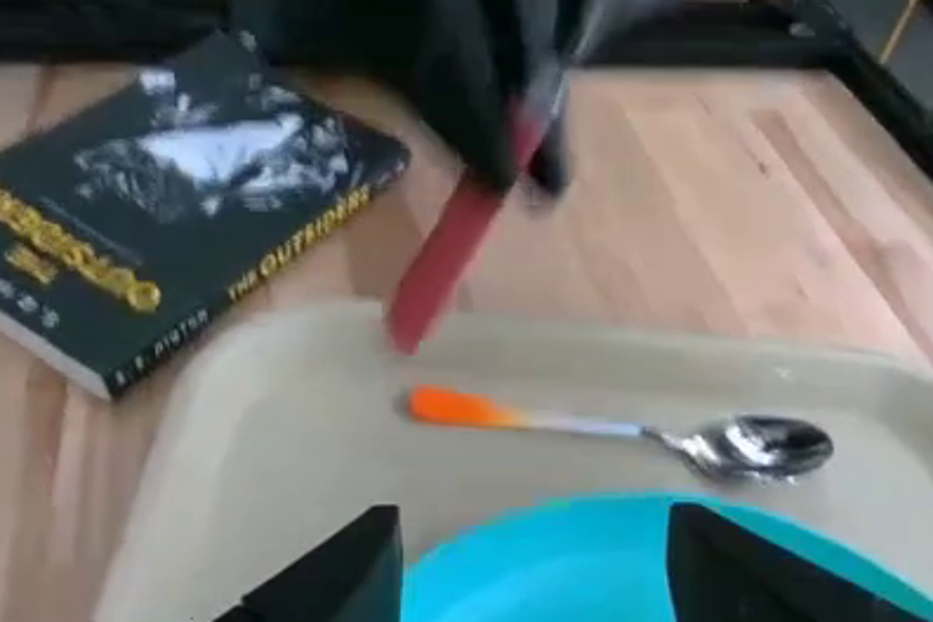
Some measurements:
Prompt: If a person has spotted the book near (x=144, y=196), is looking leftward in the picture the right advice for finding the orange spoon near (x=620, y=427)?
Response: no

Prompt: If the orange spoon near (x=620, y=427) and the book near (x=144, y=196) swapped places, would the orange spoon near (x=620, y=427) end up farther right in the picture?
Response: no

